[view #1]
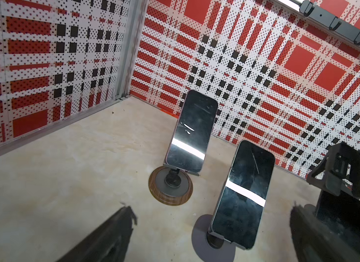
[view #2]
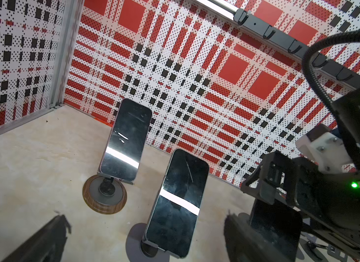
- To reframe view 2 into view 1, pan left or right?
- Left
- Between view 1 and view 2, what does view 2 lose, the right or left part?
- Left
